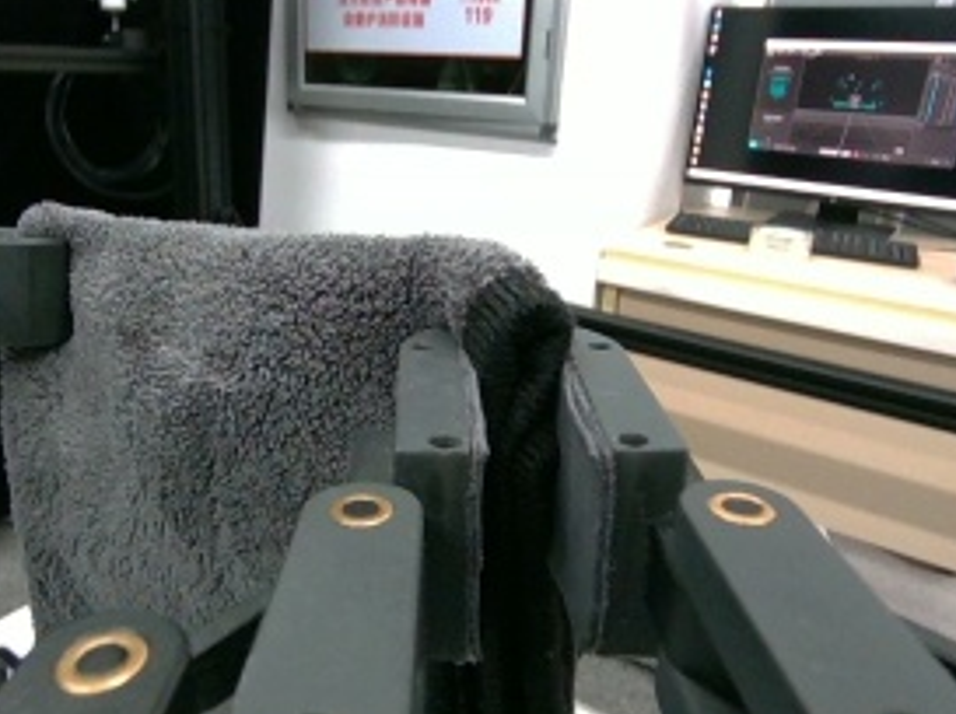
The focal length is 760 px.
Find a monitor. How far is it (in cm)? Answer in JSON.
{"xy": [866, 103], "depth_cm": 142.3}
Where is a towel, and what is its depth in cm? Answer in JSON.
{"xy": [187, 418], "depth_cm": 14.5}
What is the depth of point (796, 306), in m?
1.170
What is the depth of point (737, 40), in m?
1.530
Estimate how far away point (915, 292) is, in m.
1.161
